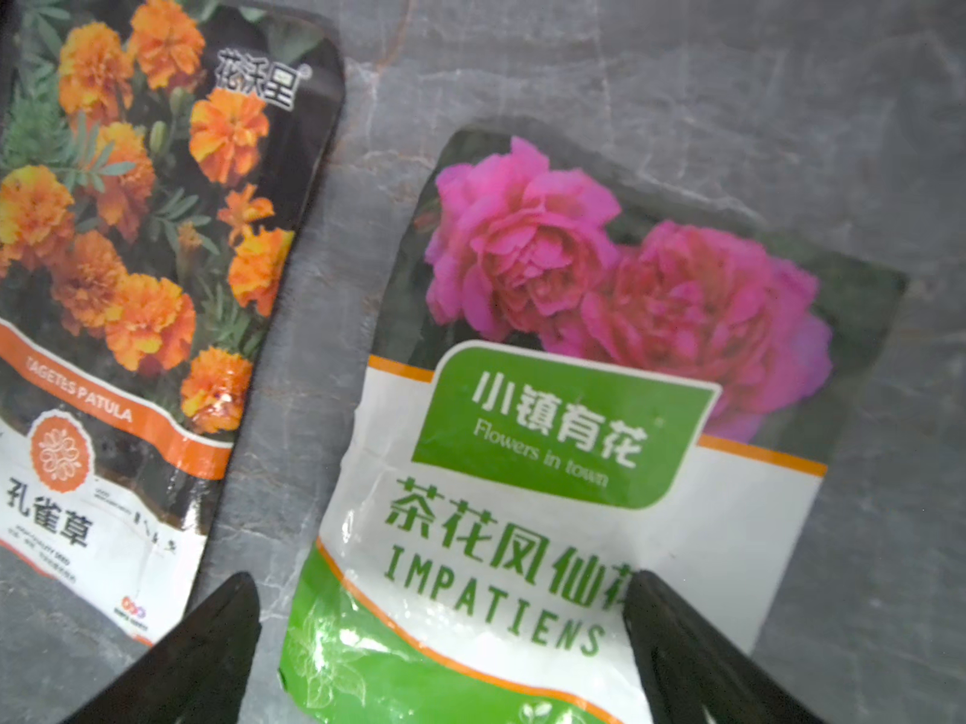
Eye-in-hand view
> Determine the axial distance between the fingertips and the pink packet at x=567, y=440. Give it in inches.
0.4
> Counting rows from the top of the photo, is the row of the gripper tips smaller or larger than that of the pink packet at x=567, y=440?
Larger
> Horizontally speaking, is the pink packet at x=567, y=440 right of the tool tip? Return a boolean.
True
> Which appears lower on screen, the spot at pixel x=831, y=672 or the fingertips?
The spot at pixel x=831, y=672
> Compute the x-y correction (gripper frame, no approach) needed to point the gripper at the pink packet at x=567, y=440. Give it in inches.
1.0 right and 1.3 up
